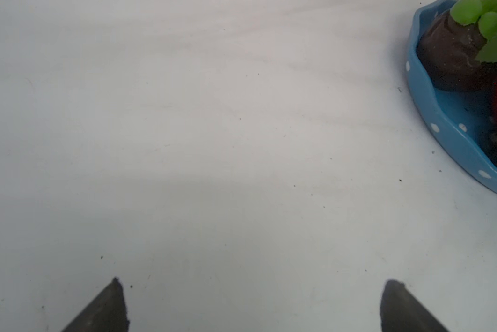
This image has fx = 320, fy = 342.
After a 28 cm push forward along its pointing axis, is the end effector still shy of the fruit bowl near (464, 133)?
no

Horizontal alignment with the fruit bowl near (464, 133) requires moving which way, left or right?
right

